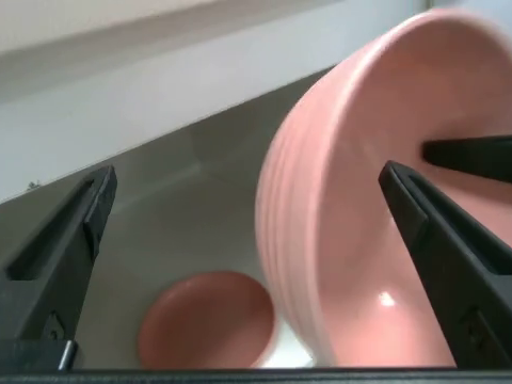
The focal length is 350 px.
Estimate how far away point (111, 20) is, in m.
0.154
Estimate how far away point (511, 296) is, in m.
0.076
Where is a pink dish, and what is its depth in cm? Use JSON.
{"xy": [206, 320], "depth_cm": 43.2}
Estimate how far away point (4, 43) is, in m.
0.133
